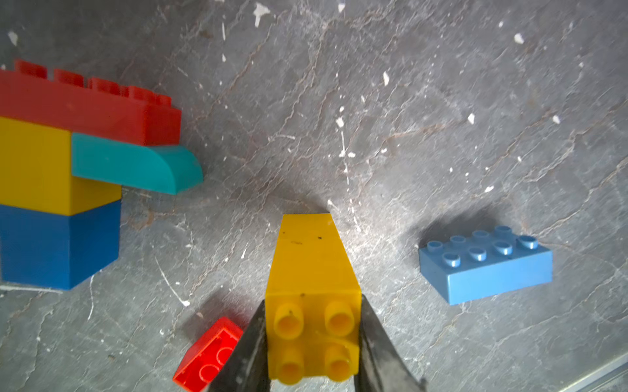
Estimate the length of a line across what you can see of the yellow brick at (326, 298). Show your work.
Real size ≈ 2.8 cm
Edges: (265, 300), (361, 297)
Size in pixels = √((361 − 265)² + (300 − 297)²) = 96 px
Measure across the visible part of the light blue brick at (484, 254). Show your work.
Real size ≈ 3.7 cm
Edges: (479, 230), (494, 294)
Size in pixels = √((494 − 479)² + (294 − 230)²) = 66 px
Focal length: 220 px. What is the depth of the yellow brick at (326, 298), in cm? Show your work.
Distance = focal length × real size ÷ size in pixels = 220 × 2.8 ÷ 96 = 6.4 cm
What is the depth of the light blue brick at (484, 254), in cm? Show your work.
Distance = focal length × real size ÷ size in pixels = 220 × 3.7 ÷ 66 = 12.3 cm
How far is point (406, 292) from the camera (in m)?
0.153
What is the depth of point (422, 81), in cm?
12.5
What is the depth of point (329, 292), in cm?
6.3
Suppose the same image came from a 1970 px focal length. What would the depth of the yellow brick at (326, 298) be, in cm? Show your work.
Distance = focal length × real size ÷ size in pixels = 1970 × 2.8 ÷ 96 = 57.5 cm
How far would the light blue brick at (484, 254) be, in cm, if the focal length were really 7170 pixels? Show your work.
Distance = focal length × real size ÷ size in pixels = 7170 × 3.7 ÷ 66 = 402.0 cm
